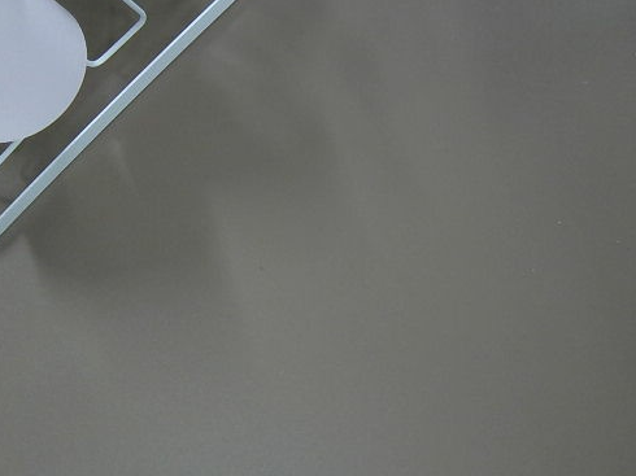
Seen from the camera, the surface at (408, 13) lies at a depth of 34 centimetres.
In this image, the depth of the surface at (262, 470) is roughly 35 centimetres.
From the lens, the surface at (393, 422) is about 34 centimetres away.
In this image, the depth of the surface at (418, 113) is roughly 34 centimetres.
